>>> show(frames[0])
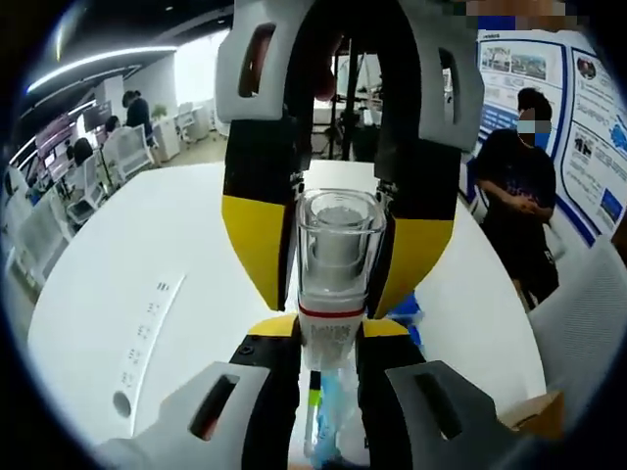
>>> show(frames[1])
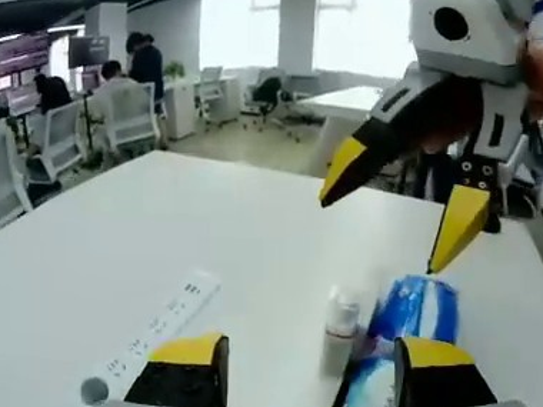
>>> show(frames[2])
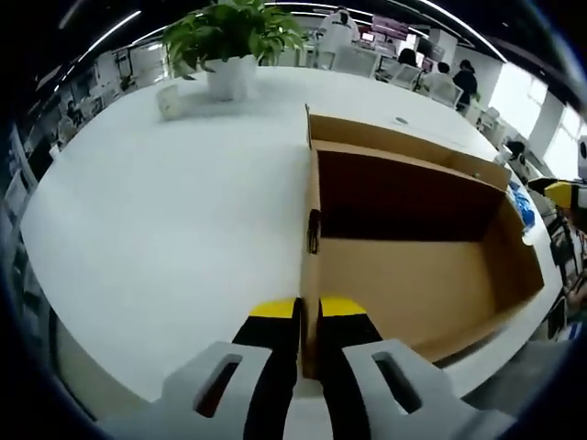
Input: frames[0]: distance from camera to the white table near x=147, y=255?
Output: Its depth is about 289 mm.
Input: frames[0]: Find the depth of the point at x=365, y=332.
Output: That's 85 mm.
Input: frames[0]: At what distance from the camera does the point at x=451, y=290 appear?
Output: 258 mm from the camera.
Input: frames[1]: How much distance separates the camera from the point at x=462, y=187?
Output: About 141 mm from the camera.
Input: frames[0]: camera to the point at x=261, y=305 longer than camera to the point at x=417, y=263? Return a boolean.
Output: True
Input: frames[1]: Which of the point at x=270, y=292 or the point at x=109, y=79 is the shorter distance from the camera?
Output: The point at x=270, y=292 sits closer.
